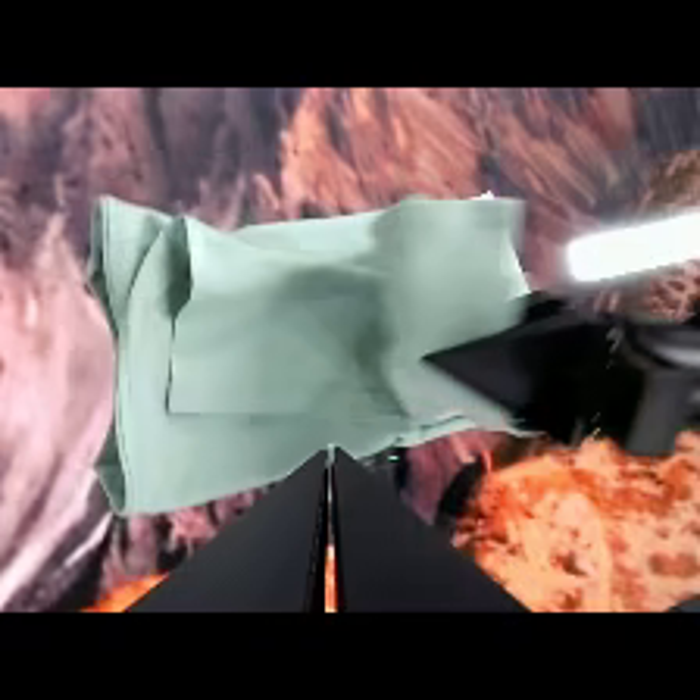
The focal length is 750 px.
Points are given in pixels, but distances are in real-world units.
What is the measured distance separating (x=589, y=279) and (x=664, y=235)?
0.345 ft

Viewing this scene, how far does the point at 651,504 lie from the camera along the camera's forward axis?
0.653 m

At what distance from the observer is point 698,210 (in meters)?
0.710

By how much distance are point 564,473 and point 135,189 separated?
0.400 meters

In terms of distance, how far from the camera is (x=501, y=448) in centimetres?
59.3

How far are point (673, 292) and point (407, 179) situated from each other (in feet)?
0.943

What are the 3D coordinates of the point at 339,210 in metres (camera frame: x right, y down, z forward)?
(0.009, -0.112, 0.554)

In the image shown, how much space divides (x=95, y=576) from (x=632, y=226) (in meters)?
0.536

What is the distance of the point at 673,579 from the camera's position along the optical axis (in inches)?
25.84

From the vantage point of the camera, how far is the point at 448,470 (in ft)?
1.873

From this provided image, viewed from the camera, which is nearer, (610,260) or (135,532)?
(135,532)

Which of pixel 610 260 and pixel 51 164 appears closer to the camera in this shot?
pixel 51 164

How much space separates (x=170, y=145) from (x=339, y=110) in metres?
0.137

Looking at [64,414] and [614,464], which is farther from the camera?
[614,464]

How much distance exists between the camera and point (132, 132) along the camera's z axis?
50.3 cm

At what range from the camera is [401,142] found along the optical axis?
58.3 centimetres

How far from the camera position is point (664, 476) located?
0.663 meters

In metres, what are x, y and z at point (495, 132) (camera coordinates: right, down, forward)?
(0.140, -0.190, 0.622)

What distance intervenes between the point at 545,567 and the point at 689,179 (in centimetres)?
39.6

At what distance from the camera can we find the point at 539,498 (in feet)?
1.982

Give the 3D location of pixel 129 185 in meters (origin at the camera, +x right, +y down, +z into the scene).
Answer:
(-0.130, -0.116, 0.495)
